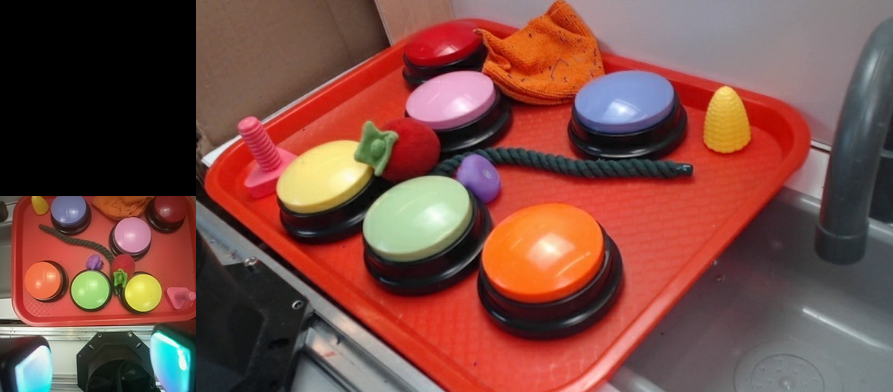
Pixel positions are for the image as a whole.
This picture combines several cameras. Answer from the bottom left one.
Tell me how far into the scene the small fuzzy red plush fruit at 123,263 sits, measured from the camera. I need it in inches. around 9.2 in
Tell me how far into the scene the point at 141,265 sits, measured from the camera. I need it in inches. around 11.0 in
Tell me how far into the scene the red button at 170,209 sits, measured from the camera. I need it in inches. around 9.8 in
